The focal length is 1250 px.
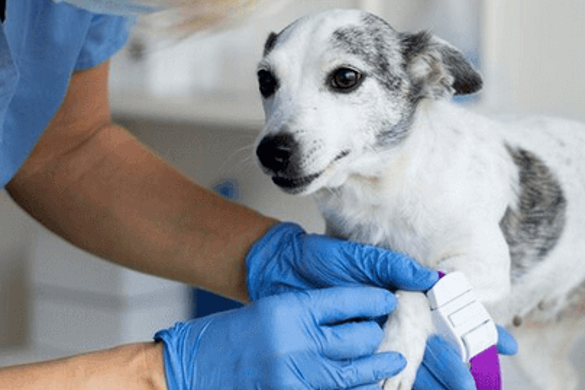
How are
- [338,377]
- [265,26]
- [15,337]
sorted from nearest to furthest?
[338,377], [265,26], [15,337]

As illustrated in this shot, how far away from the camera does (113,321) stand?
2.26 metres

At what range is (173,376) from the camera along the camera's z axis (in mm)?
987

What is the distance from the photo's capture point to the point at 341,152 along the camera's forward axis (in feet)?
3.73

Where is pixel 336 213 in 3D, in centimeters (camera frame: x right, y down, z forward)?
(4, 2, 122)

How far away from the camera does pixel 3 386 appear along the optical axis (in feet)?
3.08

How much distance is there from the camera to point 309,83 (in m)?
1.16

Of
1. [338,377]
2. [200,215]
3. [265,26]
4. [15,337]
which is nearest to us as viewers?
[338,377]

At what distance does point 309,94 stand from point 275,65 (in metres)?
0.05

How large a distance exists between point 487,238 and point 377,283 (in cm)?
12

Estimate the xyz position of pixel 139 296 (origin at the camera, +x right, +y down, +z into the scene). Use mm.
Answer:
(-274, 181, 2256)

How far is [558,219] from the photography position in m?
1.28

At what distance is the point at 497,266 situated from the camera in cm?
118

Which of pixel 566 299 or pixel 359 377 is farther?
pixel 566 299

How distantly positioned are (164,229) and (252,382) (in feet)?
0.97

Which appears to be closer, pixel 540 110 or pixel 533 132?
pixel 533 132

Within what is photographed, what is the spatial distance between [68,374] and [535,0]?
1.57 metres

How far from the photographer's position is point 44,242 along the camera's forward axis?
235cm

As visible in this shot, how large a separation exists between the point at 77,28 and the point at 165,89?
3.52 ft

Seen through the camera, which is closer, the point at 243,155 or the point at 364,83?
the point at 364,83

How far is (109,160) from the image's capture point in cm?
129

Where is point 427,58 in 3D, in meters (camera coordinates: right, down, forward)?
(0.13, -0.13, 1.19)

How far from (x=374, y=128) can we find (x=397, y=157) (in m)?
0.04
